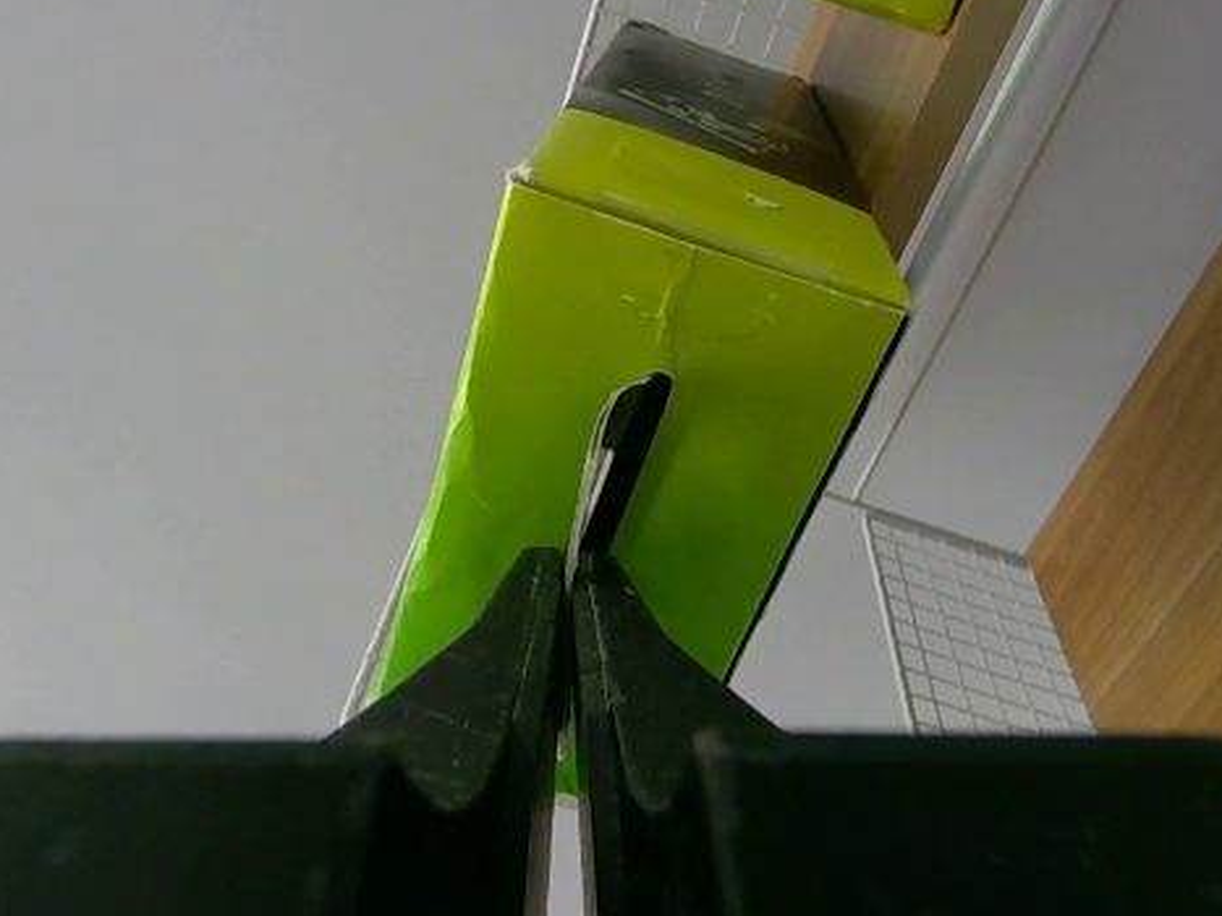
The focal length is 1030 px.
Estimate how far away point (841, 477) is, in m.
0.426
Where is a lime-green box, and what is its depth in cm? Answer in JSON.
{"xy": [684, 236], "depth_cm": 12.9}
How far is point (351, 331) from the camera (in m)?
0.483
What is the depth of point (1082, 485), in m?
0.398
